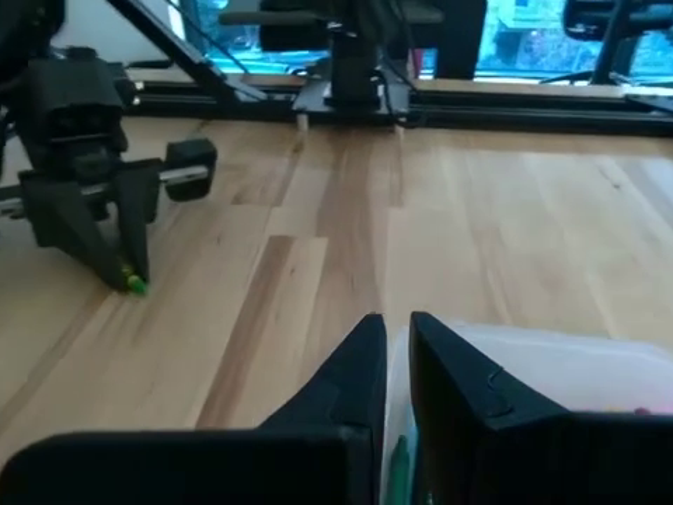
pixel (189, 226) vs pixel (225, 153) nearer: pixel (189, 226)
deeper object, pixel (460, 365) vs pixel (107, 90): pixel (107, 90)
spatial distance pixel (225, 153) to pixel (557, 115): 35.8 centimeters
